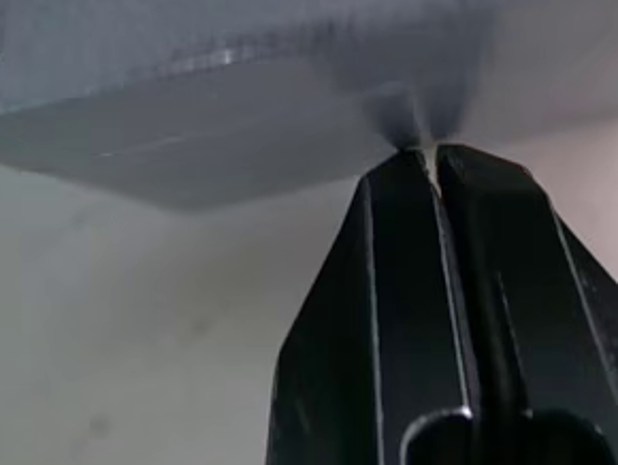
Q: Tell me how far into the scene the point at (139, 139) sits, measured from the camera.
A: 8.4 cm
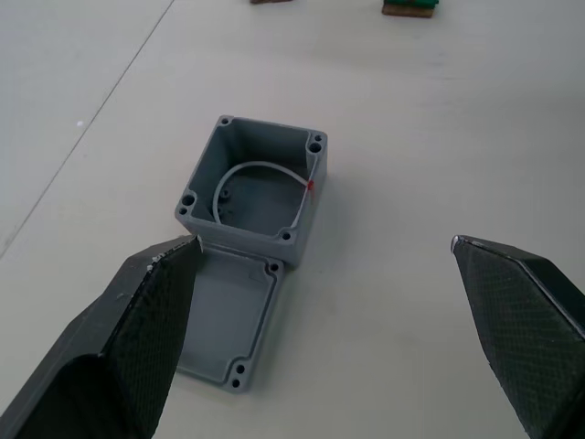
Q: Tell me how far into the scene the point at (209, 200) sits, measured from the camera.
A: 23.9 cm
